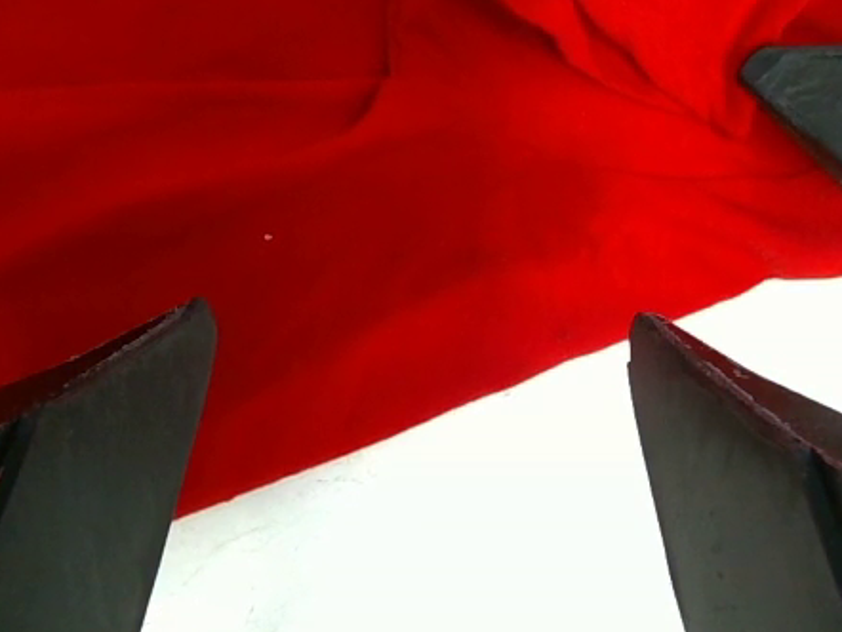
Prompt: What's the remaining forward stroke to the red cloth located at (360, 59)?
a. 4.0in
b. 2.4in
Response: b

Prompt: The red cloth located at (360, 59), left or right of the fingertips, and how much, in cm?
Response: left by 1.5cm

